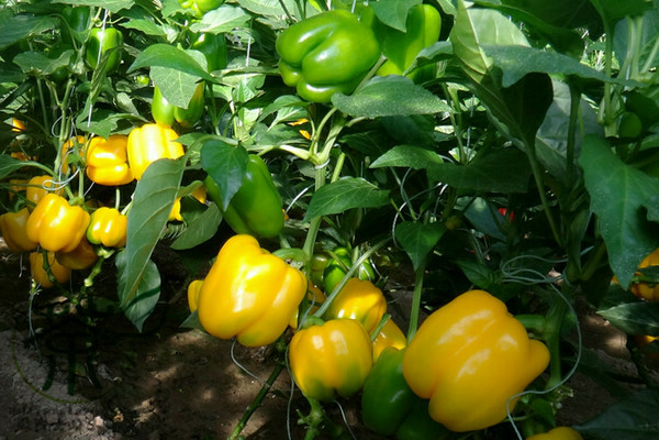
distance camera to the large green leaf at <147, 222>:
0.692 meters.
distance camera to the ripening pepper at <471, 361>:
0.666 meters.
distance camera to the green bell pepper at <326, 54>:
0.758 meters.
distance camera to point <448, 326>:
0.682 meters.
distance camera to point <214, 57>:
0.988 meters.
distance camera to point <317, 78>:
0.774 meters.
